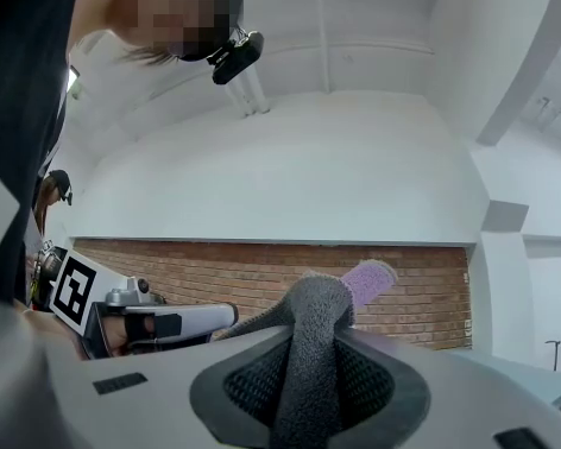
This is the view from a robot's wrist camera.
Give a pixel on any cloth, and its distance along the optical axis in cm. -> 316,335, 8 centimetres
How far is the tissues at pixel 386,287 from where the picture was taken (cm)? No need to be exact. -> I don't see any tissues in this image.
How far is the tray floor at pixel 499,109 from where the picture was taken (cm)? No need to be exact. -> I don't see any tray floor in this image.
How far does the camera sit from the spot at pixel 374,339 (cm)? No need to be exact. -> 7 centimetres.
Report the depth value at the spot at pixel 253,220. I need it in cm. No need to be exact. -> 125 centimetres.
